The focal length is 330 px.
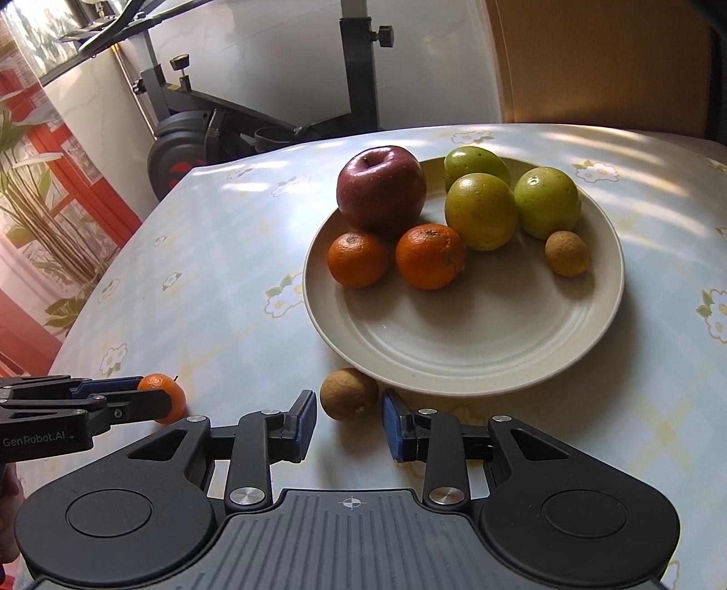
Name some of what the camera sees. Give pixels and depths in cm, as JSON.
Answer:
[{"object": "loose longan", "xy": [349, 394], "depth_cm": 14.4}]

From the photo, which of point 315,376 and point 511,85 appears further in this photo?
point 511,85

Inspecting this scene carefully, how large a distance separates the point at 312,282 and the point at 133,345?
0.668ft

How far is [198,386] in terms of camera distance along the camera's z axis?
22.2 centimetres

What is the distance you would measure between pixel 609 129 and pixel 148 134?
1420 mm

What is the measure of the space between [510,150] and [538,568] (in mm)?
333

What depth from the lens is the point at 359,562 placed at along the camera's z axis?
0.138ft

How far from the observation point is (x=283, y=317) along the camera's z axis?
0.766 ft

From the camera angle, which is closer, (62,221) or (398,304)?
(398,304)

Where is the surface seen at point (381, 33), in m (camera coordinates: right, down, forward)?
(0.067, -0.572, 0.505)

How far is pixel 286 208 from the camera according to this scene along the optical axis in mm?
323

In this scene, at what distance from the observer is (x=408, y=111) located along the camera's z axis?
89.2cm

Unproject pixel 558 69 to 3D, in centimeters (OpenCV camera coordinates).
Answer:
(24.1, -28.5, 25.4)

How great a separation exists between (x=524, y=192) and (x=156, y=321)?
321 millimetres

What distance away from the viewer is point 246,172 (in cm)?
42.4

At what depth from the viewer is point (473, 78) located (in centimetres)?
74.4

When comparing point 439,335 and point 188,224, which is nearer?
point 439,335

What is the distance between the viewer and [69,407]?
12.4 cm
